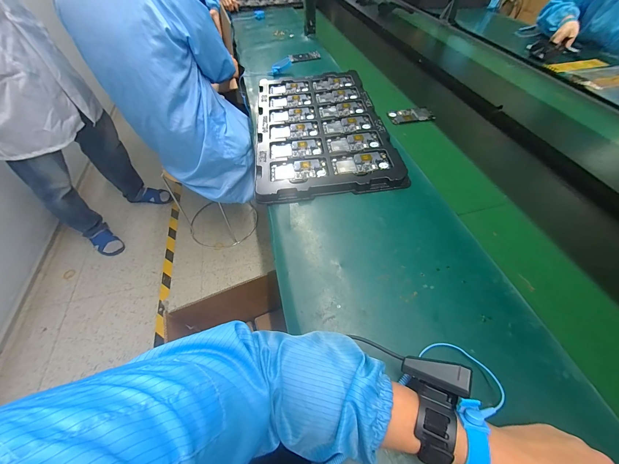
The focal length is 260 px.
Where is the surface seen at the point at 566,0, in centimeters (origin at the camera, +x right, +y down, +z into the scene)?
(98.8, -88.7, 100.6)

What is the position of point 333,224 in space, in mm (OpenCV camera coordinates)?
(47, -15, 518)

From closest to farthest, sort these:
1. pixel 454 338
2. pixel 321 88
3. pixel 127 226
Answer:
pixel 454 338
pixel 321 88
pixel 127 226

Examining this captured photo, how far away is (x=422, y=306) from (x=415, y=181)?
0.920 ft

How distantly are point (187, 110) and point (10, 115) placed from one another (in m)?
0.581

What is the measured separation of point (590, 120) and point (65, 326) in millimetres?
2048

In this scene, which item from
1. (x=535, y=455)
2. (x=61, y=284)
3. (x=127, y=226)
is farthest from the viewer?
(x=127, y=226)

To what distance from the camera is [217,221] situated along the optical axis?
1.447 meters

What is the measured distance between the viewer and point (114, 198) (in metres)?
1.526

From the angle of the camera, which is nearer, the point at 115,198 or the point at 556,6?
the point at 556,6

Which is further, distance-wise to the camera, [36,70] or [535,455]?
[36,70]

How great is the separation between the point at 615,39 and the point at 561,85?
33.8 centimetres

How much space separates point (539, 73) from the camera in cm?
92.0

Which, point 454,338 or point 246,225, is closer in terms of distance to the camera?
point 454,338

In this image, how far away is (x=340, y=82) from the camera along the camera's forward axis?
845mm

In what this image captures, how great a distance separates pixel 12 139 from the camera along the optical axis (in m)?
0.914

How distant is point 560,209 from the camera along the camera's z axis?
0.626 metres

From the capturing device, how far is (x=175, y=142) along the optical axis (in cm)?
91.6

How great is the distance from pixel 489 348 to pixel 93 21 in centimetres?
125.7

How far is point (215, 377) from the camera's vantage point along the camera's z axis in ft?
0.733

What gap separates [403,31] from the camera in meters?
1.428

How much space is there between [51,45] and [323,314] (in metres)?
1.288

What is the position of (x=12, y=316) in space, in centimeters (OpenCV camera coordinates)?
(-125.0, 35.5, 110.1)
